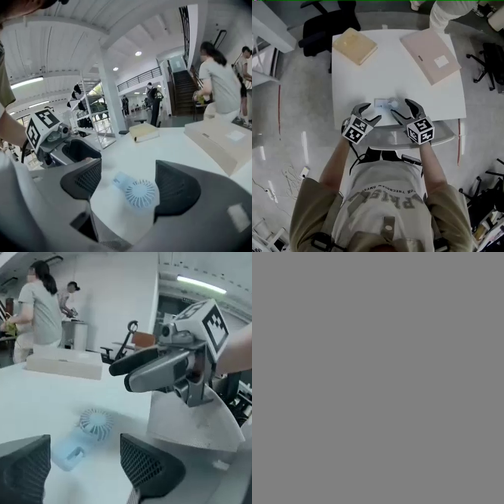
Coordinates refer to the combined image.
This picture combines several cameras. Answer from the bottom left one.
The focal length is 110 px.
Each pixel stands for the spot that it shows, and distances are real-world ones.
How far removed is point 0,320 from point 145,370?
8.069ft

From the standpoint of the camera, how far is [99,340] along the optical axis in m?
2.566

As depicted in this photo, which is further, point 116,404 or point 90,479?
point 116,404

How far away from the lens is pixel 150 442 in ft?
0.270

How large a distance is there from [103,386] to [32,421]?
0.274m

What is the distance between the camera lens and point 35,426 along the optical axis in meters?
0.174

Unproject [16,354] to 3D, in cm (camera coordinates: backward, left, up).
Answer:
(-80.5, 111.5, 26.5)

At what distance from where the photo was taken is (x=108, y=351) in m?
2.101

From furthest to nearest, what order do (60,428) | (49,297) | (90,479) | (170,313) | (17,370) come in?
1. (170,313)
2. (49,297)
3. (17,370)
4. (60,428)
5. (90,479)

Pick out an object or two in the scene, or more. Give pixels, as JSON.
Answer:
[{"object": "fan", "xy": [90, 428]}]

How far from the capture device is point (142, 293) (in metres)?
2.095

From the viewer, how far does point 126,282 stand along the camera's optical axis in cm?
205.3

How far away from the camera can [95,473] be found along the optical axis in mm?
151

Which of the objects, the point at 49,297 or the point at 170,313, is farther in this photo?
the point at 170,313

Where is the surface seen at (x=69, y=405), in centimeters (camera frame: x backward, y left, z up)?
(-27.3, 14.5, -7.7)

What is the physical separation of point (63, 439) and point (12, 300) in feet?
10.629

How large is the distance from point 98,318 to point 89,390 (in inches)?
99.68

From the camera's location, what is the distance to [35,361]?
1.162 ft
